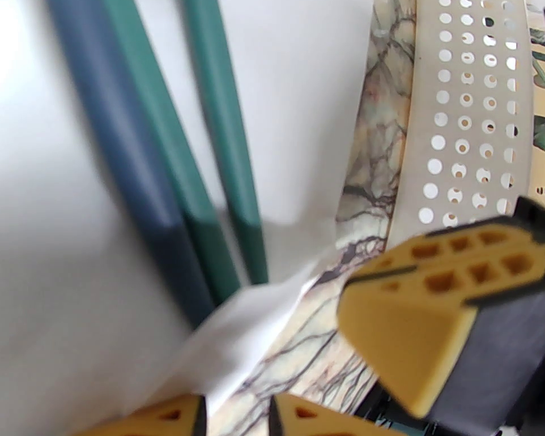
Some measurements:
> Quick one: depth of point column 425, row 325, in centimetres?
8.1 centimetres
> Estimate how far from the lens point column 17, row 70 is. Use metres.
0.042 metres
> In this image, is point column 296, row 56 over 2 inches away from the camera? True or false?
True
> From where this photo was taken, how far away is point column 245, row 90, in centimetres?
8.8 centimetres
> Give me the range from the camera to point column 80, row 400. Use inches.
2.5 inches
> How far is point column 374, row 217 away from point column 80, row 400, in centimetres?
16.9 centimetres
